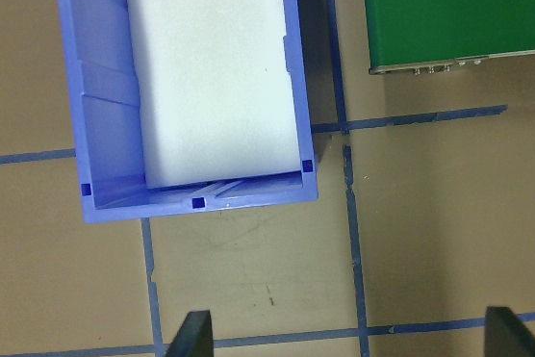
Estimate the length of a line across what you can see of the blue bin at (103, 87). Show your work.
Real size ~ 20.2 cm
Opposite edges: (68, 76), (301, 53)
Size in pixels = sqrt((301 - 68)**2 + (76 - 53)**2) = 234 px
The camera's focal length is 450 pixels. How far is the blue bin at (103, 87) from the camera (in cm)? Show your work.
Distance from the camera = focal length * real size / size in pixels = 450 * 20.2 / 234 = 38.8 cm
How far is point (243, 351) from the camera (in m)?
0.527
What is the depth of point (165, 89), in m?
0.485
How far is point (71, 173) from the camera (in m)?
0.524
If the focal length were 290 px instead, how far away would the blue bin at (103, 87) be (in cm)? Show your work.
Distance from the camera = focal length * real size / size in pixels = 290 * 20.2 / 234 = 25.0 cm
